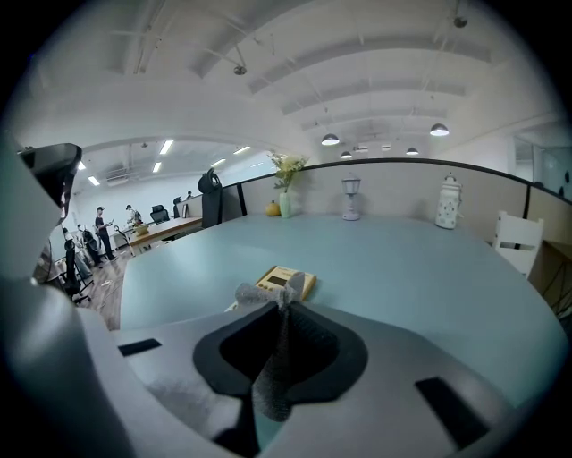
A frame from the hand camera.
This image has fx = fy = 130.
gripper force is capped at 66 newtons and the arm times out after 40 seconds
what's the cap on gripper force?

66 newtons

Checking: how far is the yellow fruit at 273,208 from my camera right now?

0.743 metres

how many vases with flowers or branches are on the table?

one

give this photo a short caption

robot gripper holding a grey cloth over a table

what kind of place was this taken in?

an open office or workspace

